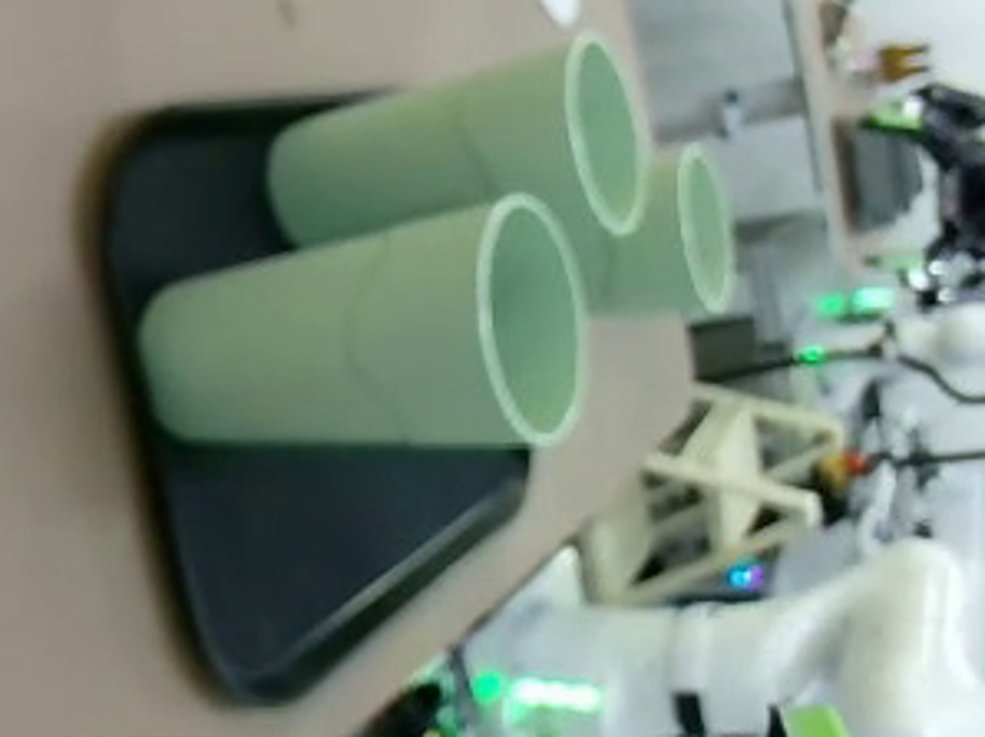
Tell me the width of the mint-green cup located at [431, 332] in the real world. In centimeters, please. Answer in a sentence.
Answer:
The estimated width of the mint-green cup located at [431, 332] is 7.3 cm.
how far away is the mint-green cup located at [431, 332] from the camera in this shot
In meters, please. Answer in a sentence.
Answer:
Relative to the camera, the mint-green cup located at [431, 332] sits at a depth of 0.390 m.
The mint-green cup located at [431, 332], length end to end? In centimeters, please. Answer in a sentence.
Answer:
From one end to the other, the mint-green cup located at [431, 332] is roughly 17.1 cm.
